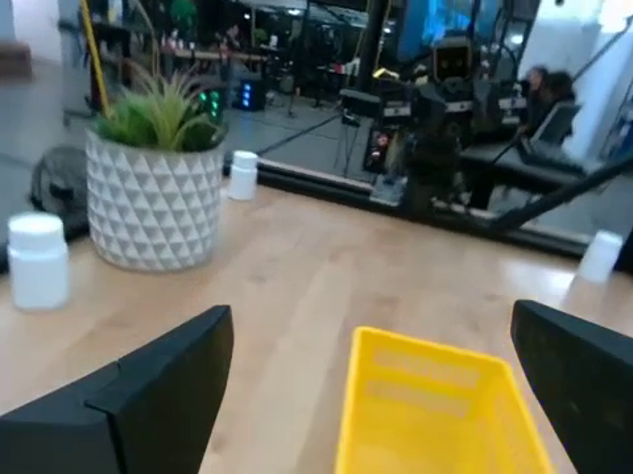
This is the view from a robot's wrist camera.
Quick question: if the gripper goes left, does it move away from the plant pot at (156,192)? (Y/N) N.
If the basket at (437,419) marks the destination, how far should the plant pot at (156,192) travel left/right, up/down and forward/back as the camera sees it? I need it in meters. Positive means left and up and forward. -0.240, -0.176, -0.080
